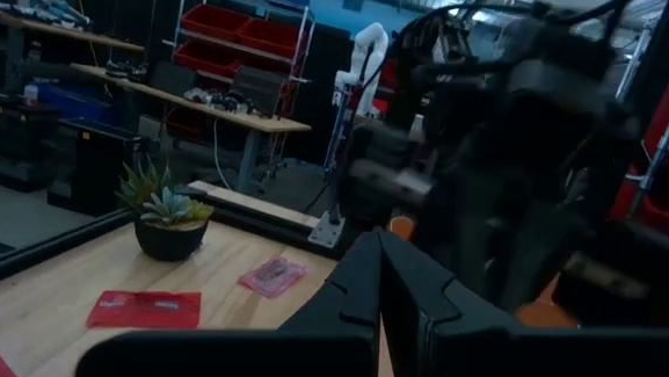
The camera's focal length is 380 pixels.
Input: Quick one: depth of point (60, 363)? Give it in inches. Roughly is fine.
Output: 14 inches
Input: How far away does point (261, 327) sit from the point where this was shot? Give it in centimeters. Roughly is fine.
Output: 46 centimeters
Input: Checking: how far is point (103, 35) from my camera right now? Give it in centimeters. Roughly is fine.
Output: 328 centimeters
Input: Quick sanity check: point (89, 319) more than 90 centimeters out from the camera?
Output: No
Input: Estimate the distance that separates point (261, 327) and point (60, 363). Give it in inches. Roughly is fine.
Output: 8 inches
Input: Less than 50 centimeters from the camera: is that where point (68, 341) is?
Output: Yes
